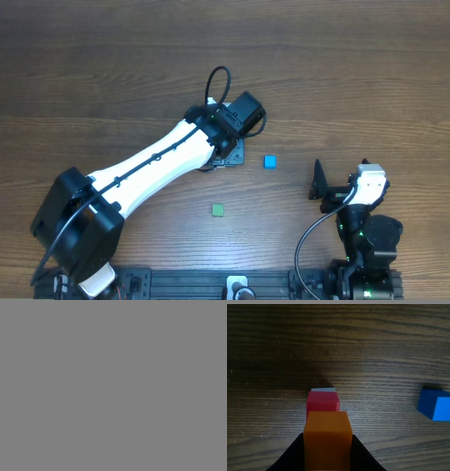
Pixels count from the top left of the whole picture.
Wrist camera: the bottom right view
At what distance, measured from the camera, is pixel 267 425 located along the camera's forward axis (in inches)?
6.60

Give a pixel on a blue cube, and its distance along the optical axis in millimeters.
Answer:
(441, 406), 156 millimeters

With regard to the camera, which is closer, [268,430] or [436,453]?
[268,430]

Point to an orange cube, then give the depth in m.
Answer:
[328,436], 0.079 m

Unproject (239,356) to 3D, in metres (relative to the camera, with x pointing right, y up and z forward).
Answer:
(-0.101, 0.032, 0.146)

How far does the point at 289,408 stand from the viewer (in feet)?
0.54

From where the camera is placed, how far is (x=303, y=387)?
0.530ft

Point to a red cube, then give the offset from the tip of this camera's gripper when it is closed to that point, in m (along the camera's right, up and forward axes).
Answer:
(323,402), offset (-0.004, 0.025, 0.019)

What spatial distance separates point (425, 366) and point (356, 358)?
0.08 m

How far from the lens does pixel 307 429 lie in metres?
0.08

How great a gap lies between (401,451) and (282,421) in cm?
15.2

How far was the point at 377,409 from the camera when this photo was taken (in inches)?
7.00

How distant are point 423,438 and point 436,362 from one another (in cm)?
9.4

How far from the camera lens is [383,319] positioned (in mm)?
155

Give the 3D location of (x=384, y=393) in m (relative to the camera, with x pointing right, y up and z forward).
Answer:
(0.051, -0.007, 0.174)

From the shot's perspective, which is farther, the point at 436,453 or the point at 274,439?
the point at 436,453

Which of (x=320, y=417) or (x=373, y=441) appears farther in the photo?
(x=373, y=441)

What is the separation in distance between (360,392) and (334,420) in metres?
0.09

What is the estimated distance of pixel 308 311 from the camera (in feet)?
0.47

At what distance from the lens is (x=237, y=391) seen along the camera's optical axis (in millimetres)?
154
